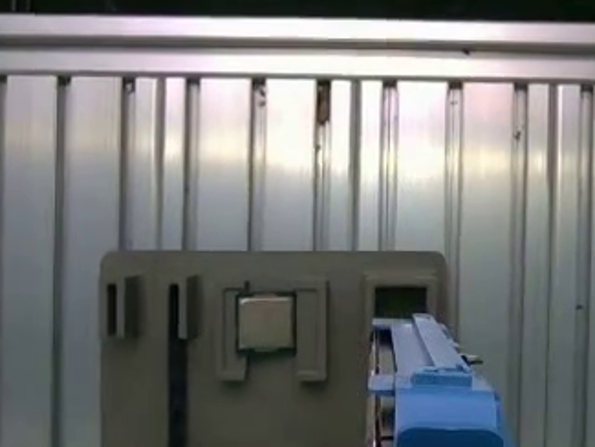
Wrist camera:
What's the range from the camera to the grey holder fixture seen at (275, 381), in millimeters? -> 436 mm
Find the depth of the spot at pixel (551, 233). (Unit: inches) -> 16.9 in
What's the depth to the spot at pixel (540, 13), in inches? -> 48.8 in
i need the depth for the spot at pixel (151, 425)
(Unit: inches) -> 17.5 in
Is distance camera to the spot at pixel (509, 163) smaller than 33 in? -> yes
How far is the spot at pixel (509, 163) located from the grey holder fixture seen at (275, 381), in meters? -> 0.193 m
